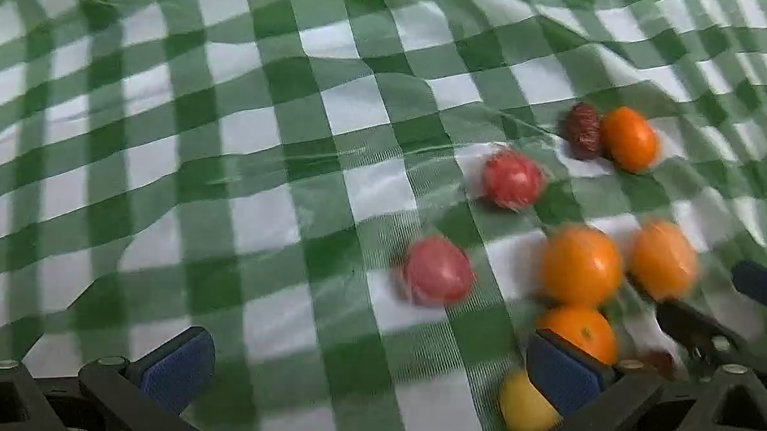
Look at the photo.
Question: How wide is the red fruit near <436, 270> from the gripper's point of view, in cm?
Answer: 3.1

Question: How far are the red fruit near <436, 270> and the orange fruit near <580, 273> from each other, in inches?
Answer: 2.5

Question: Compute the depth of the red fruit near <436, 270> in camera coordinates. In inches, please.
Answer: 8.4

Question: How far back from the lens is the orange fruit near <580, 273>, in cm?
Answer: 19.6

